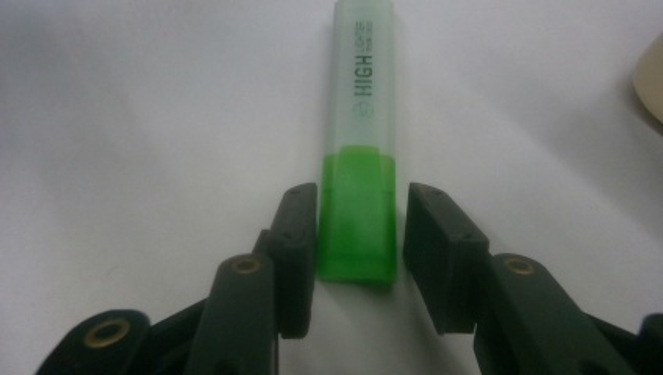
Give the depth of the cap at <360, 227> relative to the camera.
The cap at <360, 227> appears at a camera distance of 8.9 cm.
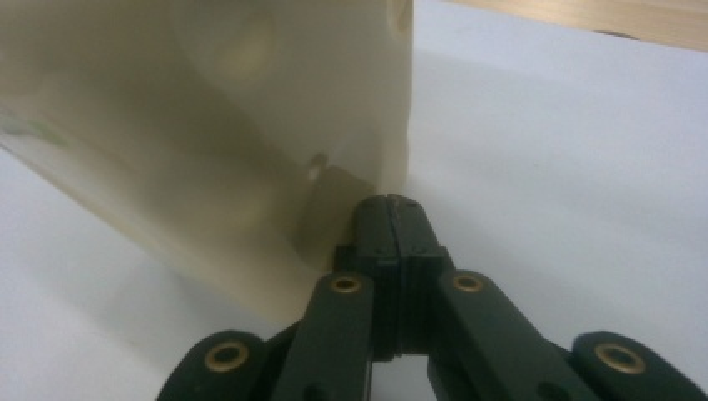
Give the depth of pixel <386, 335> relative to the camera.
Pixel <386, 335> appears at a camera distance of 7.8 cm.
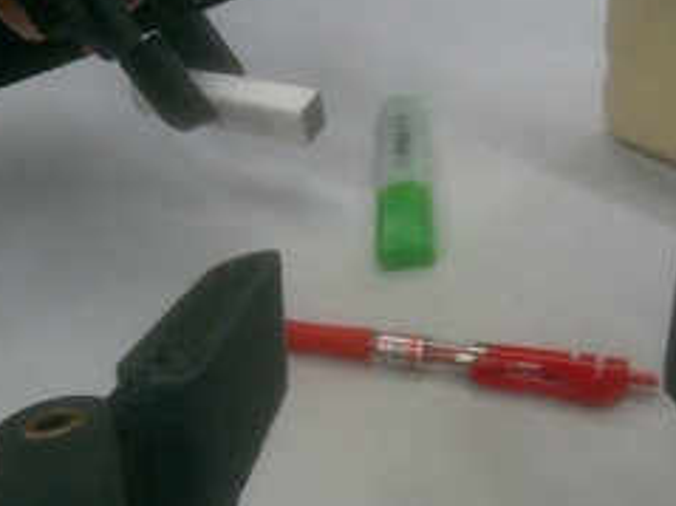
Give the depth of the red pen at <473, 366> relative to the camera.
The red pen at <473, 366> appears at a camera distance of 19.8 cm.
